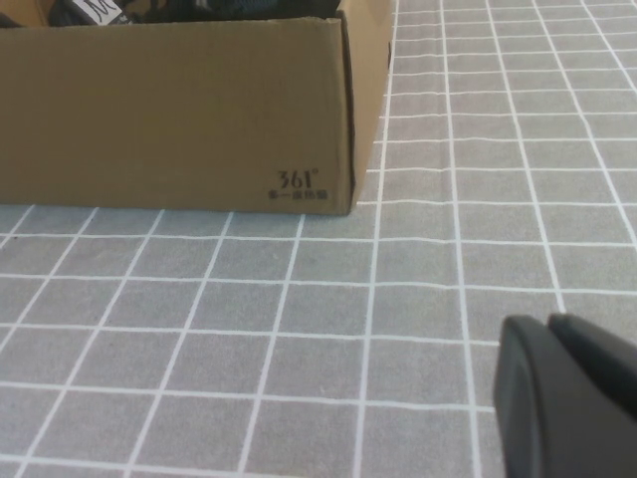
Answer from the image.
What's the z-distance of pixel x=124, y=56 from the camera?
Depth: 32.6 cm.

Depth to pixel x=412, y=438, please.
The camera is 25.5 cm from pixel x=412, y=438.

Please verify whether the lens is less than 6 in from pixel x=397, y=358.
no

